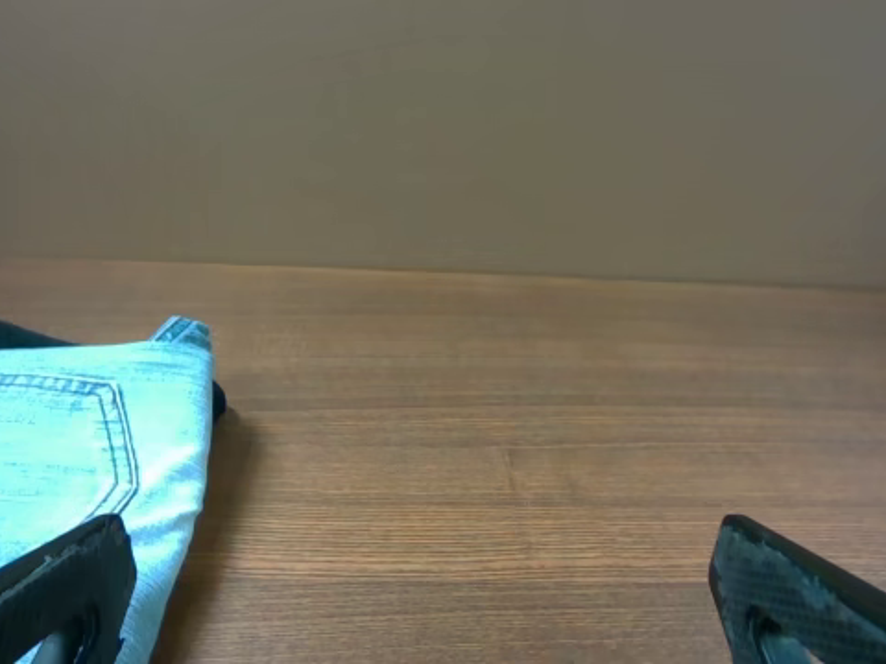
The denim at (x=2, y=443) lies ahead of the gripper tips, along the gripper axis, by 15.4 cm.
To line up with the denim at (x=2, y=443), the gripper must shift left.
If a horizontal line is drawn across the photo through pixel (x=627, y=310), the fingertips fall below it.
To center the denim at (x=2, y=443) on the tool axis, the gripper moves 19.7 cm left and 9.5 cm down.
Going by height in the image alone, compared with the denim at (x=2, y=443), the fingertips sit lower.
